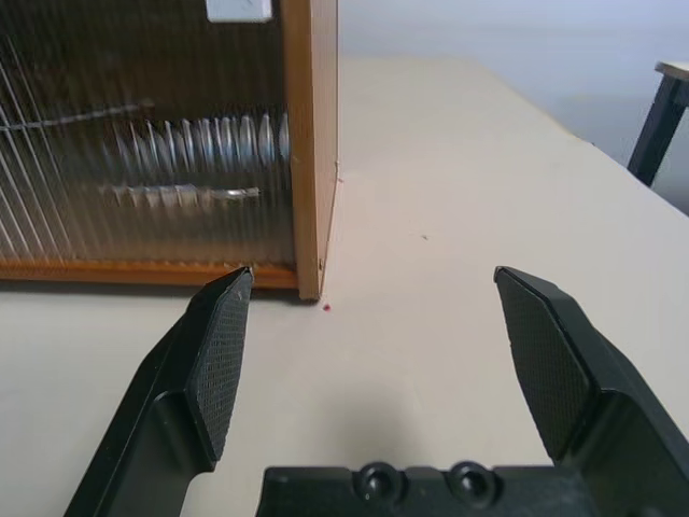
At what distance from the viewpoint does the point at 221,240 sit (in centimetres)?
21.1

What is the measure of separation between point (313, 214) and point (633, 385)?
0.149 meters

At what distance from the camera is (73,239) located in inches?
8.29

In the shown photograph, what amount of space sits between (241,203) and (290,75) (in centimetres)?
6.3

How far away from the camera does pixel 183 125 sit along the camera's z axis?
179mm

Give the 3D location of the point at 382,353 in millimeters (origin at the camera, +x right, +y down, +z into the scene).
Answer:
(19, 42, 185)

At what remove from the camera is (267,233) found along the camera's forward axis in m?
0.206

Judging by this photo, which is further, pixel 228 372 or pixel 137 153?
pixel 137 153

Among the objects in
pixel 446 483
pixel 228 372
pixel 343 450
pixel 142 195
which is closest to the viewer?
pixel 446 483

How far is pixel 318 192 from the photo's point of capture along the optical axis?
20.1 cm

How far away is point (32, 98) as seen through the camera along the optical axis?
0.171 meters

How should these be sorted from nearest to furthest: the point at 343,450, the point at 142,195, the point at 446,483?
1. the point at 446,483
2. the point at 343,450
3. the point at 142,195

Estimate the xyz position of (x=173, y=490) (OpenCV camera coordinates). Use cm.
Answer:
(-2.7, 3.8, 6.9)

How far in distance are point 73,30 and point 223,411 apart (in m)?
0.158

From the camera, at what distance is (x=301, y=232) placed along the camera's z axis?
0.664ft

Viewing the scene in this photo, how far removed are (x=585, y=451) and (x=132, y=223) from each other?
202 mm

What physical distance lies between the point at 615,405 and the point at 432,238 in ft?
0.645

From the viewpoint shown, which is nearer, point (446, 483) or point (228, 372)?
point (446, 483)

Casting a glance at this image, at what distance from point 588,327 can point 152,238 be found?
194mm

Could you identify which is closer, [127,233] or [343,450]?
[343,450]

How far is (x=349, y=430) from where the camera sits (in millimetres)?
151

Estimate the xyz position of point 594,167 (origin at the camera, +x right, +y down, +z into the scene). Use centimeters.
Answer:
(22.0, -7.8, 36.1)

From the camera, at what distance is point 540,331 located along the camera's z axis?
0.084 metres
